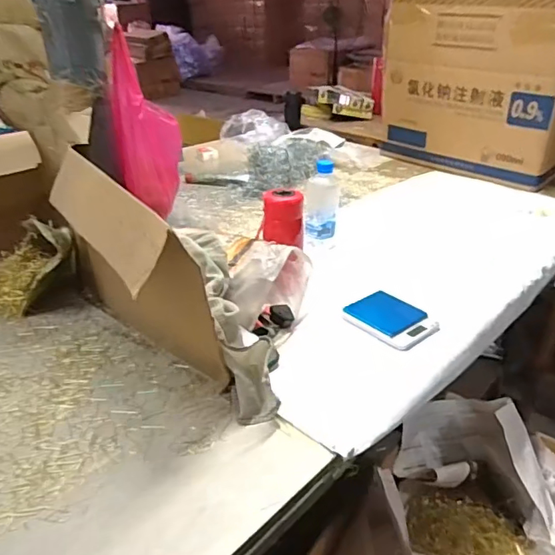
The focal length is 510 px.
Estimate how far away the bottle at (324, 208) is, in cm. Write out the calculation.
Opposite edges: (321, 157), (321, 248)
Actual size ≈ 18.1 cm
Size in pixels = 248 − 157 = 91 px
Distance from the camera = focal length × actual size ÷ size in pixels = 510 × 18.1 ÷ 91 = 101.4 cm
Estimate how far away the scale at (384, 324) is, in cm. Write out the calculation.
Opposite edges: (343, 308), (438, 330)
Actual size ≈ 15.3 cm
Size in pixels = √((438 − 343)² + (330 − 308)²) = 98 px
Distance from the camera = focal length × actual size ÷ size in pixels = 510 × 15.3 ÷ 98 = 79.6 cm
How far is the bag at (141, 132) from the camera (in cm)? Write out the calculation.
Opposite edges: (120, 24), (149, 207)
Actual size ≈ 30.3 cm
Size in pixels = √((149 − 120)² + (207 − 24)²) = 185 px
Distance from the camera = focal length × actual size ÷ size in pixels = 510 × 30.3 ÷ 185 = 83.5 cm
